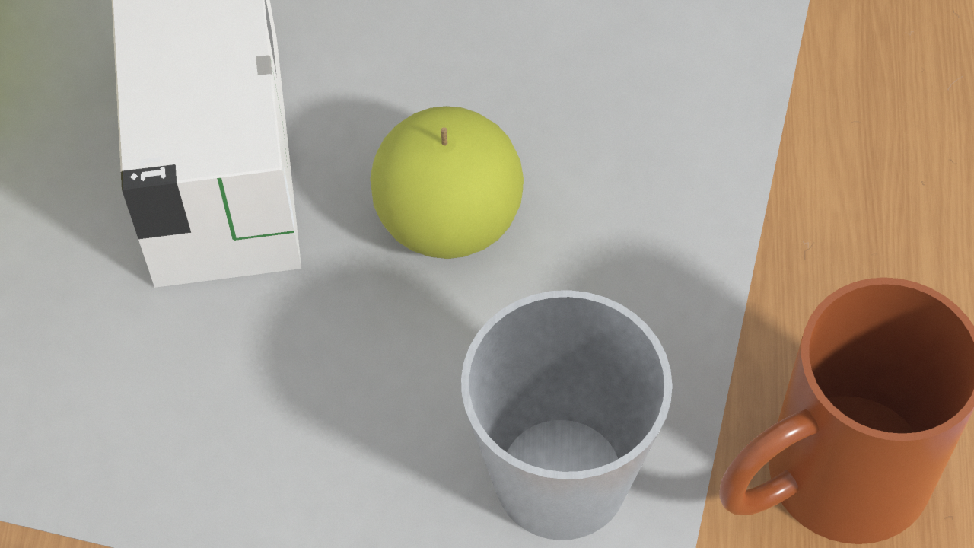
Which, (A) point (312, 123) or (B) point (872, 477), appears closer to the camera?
(B) point (872, 477)

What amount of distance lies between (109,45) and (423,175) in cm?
20.2

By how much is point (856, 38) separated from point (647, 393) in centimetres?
25.7

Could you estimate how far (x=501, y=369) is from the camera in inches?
29.15

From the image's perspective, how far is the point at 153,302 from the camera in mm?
825

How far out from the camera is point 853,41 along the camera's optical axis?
893 millimetres

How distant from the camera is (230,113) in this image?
0.776m

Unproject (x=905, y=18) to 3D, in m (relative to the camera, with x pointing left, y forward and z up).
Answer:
(-0.203, 0.899, 0.123)

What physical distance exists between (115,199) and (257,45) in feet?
0.371

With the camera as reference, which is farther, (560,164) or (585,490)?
(560,164)

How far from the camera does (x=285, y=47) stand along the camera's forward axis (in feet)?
2.934

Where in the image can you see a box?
(204, 138)

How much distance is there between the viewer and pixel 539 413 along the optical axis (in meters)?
0.783

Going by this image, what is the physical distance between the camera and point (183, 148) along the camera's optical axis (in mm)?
767

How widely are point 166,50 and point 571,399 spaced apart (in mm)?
227

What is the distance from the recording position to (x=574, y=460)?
2.560 ft

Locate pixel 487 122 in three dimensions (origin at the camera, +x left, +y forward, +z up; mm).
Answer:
(0, 807, 66)

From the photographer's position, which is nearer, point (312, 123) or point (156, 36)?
point (156, 36)
